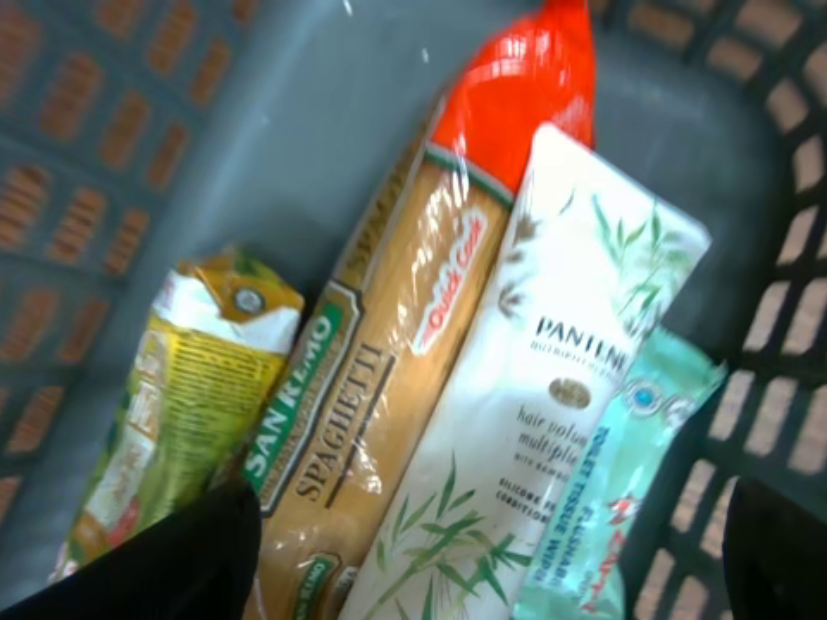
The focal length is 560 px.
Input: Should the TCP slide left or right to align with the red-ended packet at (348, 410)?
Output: Left
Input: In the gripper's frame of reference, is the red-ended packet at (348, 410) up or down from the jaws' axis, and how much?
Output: Down 3.6 cm
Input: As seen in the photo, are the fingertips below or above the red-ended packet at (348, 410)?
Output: Below
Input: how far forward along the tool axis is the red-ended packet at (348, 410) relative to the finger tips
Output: About 7.7 cm
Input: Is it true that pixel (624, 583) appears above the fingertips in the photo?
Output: No
